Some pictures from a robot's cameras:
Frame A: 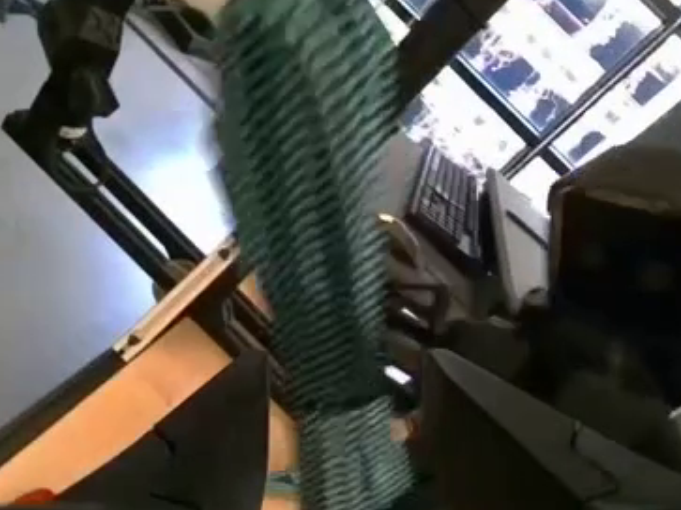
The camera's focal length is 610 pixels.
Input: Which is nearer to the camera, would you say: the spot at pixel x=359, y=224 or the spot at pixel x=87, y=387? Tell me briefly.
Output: That's the spot at pixel x=359, y=224.
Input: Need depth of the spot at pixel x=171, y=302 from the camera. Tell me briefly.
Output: Looks like 560 mm.
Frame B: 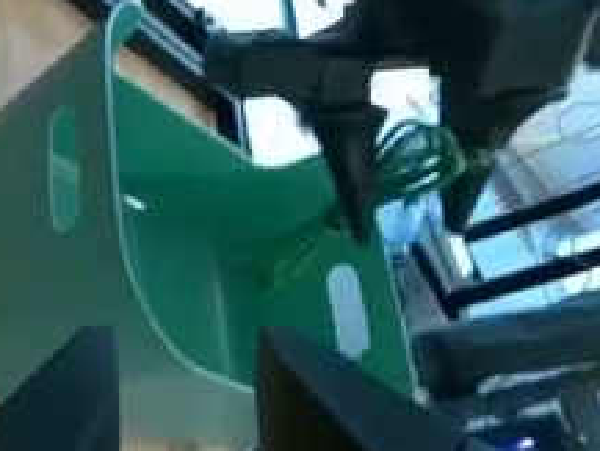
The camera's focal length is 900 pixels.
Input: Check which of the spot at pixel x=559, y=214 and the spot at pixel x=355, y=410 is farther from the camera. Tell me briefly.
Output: The spot at pixel x=559, y=214 is the farther one.
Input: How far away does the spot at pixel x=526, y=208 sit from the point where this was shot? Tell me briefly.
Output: 3779 mm or so.
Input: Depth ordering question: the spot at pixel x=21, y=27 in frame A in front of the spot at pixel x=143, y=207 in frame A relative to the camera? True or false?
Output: False
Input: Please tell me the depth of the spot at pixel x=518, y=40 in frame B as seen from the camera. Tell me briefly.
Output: I'd say 333 mm.
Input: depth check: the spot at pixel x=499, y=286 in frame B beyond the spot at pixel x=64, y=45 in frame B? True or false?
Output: True
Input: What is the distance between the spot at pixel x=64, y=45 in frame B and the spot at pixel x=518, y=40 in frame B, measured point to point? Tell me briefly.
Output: That's roughly 330 mm.
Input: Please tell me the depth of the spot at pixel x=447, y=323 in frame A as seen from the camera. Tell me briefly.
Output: 213 mm, roughly.
